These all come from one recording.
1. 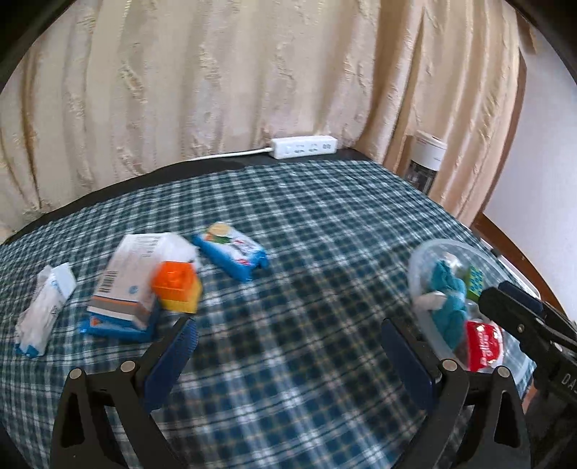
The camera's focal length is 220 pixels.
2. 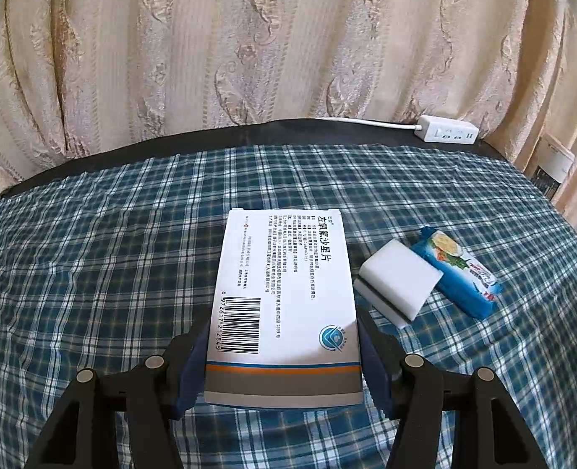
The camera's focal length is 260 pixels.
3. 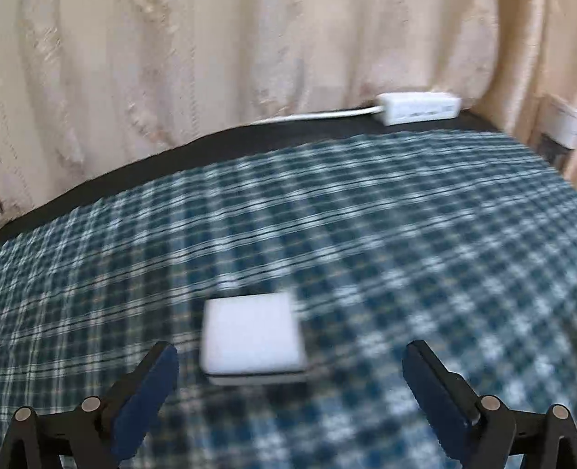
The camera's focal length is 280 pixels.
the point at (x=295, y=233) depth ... 232 mm
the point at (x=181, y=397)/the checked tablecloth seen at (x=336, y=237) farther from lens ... The checked tablecloth seen at (x=336, y=237)
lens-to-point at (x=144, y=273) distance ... 211 mm
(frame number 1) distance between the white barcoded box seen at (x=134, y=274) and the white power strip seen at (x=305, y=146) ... 474 mm
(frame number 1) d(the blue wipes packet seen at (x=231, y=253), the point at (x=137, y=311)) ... 115 mm
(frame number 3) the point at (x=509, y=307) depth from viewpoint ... 164 mm
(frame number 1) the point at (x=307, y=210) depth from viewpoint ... 337 mm
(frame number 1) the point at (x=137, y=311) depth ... 145 mm
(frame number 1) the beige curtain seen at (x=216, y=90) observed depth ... 343 mm
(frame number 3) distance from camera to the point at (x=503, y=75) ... 373 mm
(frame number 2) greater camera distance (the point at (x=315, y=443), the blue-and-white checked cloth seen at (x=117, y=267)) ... The blue-and-white checked cloth seen at (x=117, y=267)
